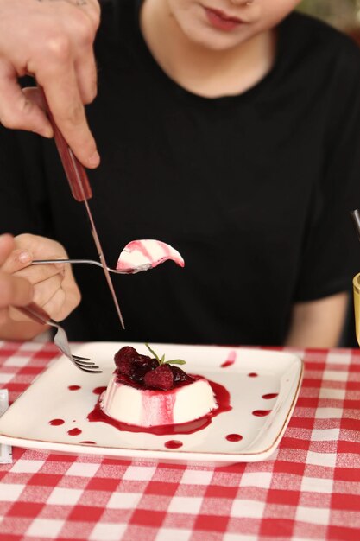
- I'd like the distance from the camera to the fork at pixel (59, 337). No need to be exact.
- about 33 inches
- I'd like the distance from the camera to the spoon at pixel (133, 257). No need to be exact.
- about 35 inches
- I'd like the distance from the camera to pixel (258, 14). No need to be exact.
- about 40 inches
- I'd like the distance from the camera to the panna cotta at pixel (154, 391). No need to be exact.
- about 33 inches
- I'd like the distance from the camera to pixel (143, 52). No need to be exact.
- about 45 inches
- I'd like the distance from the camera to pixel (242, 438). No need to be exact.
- about 32 inches
